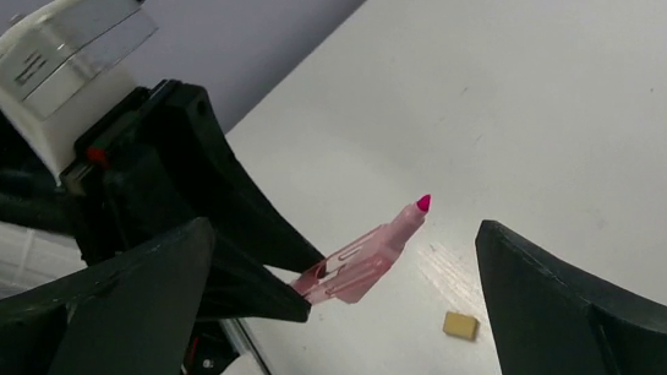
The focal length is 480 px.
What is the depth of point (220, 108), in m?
0.872
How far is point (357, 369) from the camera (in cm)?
53.8
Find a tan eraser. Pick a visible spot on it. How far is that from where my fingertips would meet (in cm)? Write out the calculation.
Where the fingertips would meet: at (341, 229), depth ≈ 14.9 cm
Tan eraser: at (460, 325), depth ≈ 50.5 cm
Forward = object depth - fingertip depth = 50.5 - 14.9 = 35.6 cm
Right of the fingertips ≈ 11.1 cm
Down from the fingertips ≈ 14.7 cm
Distance = √(forward² + right² + down²) = √(35.6² + 11.1² + 14.7²) = 40.1 cm
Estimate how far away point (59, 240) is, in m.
0.503
